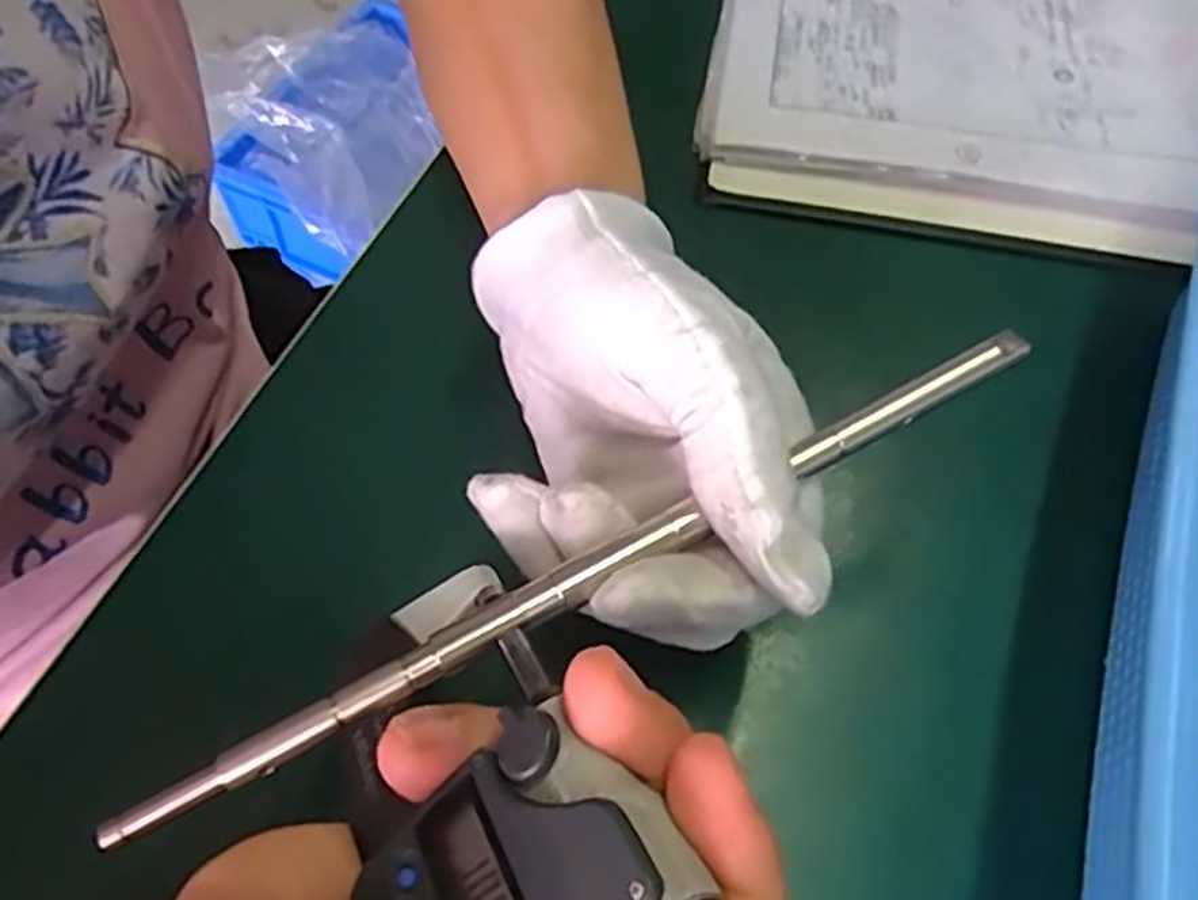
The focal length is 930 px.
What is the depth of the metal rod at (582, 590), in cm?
19.2
